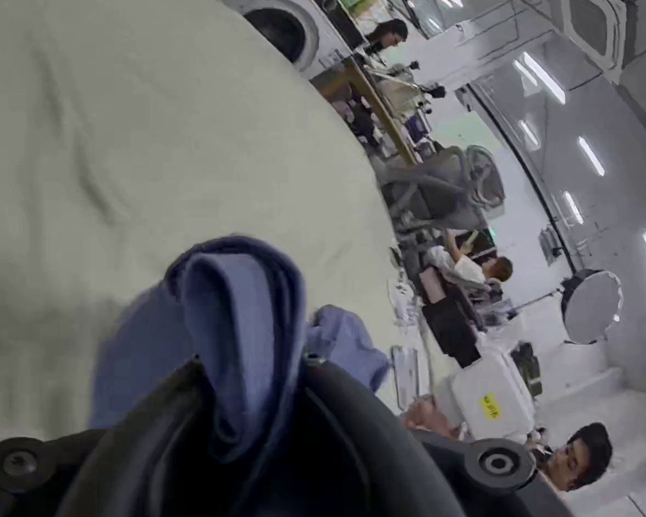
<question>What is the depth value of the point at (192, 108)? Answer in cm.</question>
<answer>Looks like 37.3 centimetres.</answer>
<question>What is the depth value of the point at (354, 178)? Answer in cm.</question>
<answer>Looks like 103.3 centimetres.</answer>
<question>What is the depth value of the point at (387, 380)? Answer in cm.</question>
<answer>Looks like 70.3 centimetres.</answer>
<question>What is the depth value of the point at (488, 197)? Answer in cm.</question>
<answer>Looks like 142.6 centimetres.</answer>
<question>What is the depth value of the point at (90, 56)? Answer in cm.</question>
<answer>Looks like 22.5 centimetres.</answer>
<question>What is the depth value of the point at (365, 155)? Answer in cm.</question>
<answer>Looks like 140.8 centimetres.</answer>
